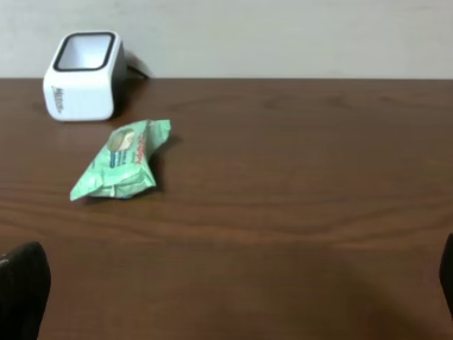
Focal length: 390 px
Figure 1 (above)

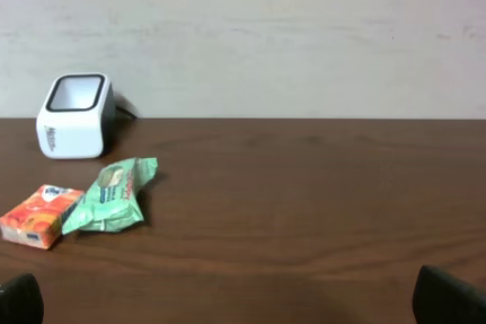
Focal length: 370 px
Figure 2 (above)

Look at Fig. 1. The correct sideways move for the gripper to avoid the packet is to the right.
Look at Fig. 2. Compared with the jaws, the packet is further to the left in the image.
